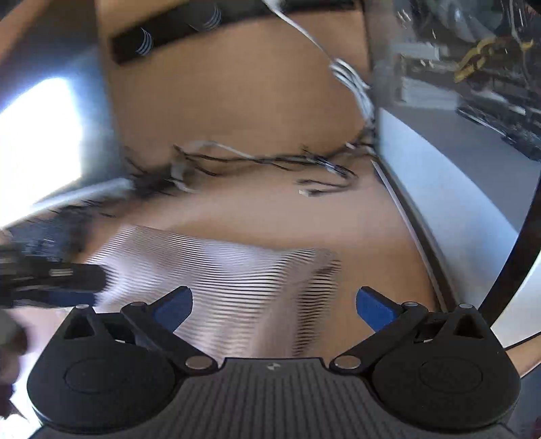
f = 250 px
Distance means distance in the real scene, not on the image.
how far the point at [285, 172] from the point at [409, 132]
Round it. Answer in a sentence.

The straight-line distance between the point at [285, 172] and the point at [409, 132] is 25 centimetres.

Is the point at [140, 216] less than 20 centimetres out from the lens? Return a boolean.

false

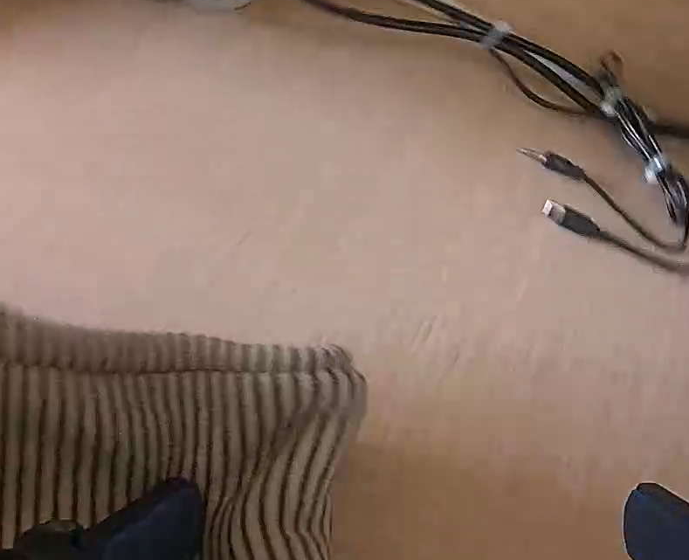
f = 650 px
how far the point at [492, 116] from the point at [384, 367]
Round it. Answer in a sentence.

The straight-line distance between the point at [492, 116] and the point at [384, 367] is 17 centimetres.

Is the point at [417, 241] less than 11 centimetres out from the lens? Return a boolean.

false

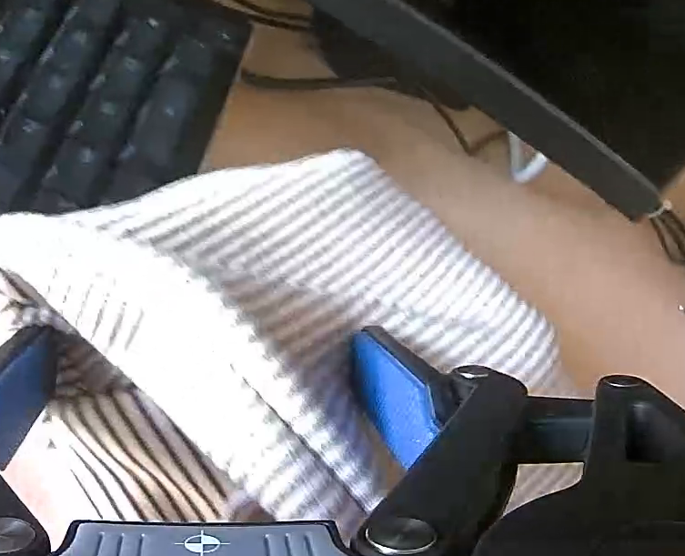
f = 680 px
how far the point at [457, 527] from the point at [75, 263]
Round it. Answer in a sentence.

The straight-line distance between the point at [457, 527] and the point at [75, 263] is 10 centimetres.

Is the point at [75, 263] less than 10 centimetres out from the lens? Return a boolean.

false

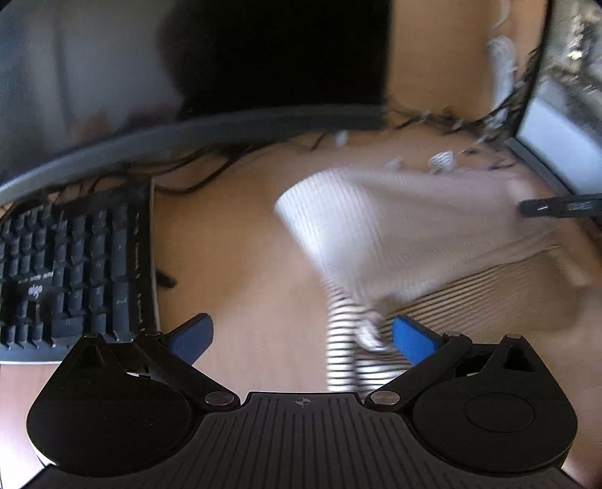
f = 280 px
how far the point at [432, 119] from the point at [62, 222]
Round it. Answer in a sentence.

The straight-line distance between the point at [432, 119] and the point at [62, 222] is 50 centimetres.

Is the point at [197, 209] less than 34 centimetres out from the lens? Return a boolean.

true

